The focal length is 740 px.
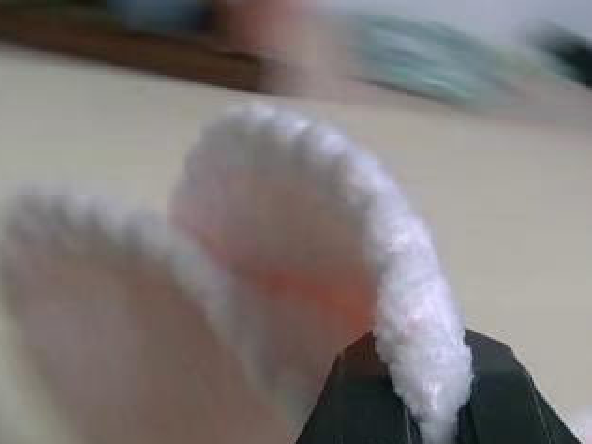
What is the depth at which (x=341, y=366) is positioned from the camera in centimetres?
7.4

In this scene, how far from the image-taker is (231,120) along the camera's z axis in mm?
106

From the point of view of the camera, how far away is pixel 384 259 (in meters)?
0.08

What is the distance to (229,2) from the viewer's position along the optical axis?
1.709ft

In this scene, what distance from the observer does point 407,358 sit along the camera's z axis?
71 mm

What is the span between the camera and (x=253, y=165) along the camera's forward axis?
0.10m

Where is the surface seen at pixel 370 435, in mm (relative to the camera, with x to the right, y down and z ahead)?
(7, 19, 65)

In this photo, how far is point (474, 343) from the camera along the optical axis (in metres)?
0.08

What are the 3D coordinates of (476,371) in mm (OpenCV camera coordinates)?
(18, 15, 72)

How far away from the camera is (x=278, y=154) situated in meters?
0.10

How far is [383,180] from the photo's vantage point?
90 millimetres
